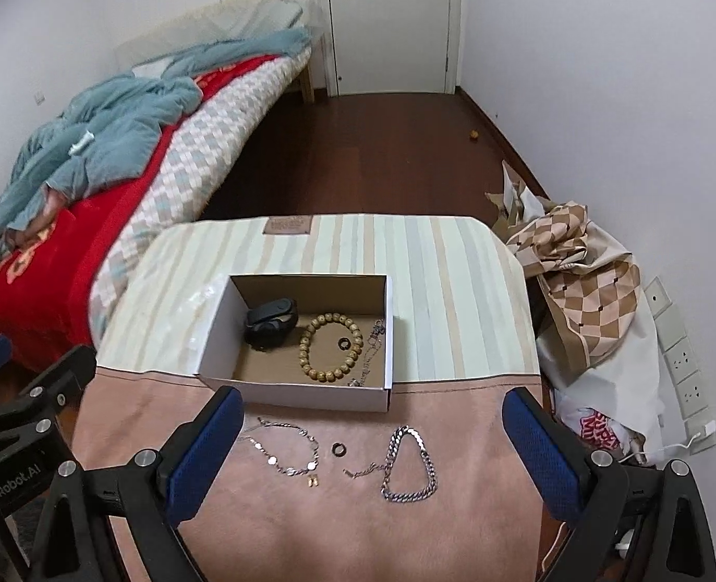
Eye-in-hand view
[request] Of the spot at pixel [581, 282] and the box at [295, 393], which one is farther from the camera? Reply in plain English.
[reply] It's the spot at pixel [581, 282].
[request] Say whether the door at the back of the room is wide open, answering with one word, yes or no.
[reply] No
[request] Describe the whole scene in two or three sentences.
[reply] An open cardboard box holding a beaded bracelet, a chain and a black object sits on a surface covered with striped and pinkish-brown fabric, with more jewelry laid out in front of it. Dark gripper parts with blue pads reach in from the lower left and right. Behind are a bed with red and teal bedding, a dark wooden floor and a white door, with bags piled against the wall on the right.
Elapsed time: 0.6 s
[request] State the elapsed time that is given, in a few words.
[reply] 0.6 s
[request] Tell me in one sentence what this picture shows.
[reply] Robot grippers are positioned around an open box and several pieces of jewelry on a fabric-covered surface in a bedroom.
